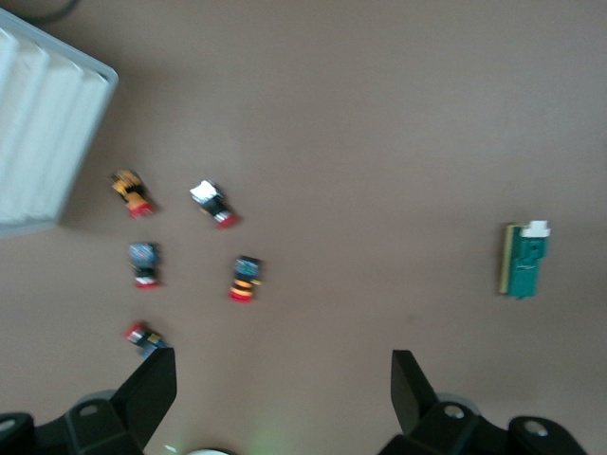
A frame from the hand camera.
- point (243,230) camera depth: 64 centimetres
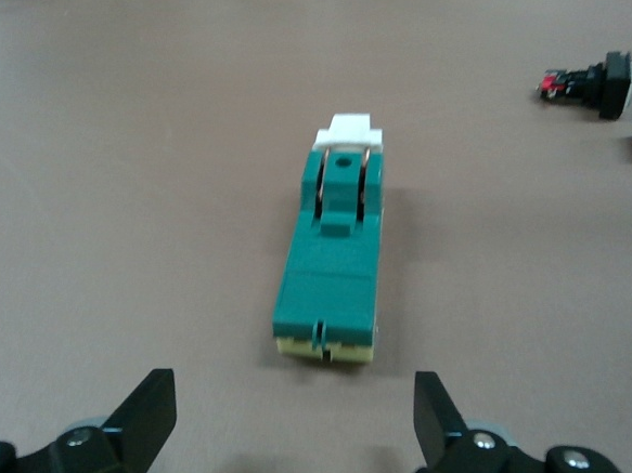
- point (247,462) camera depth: 17 centimetres
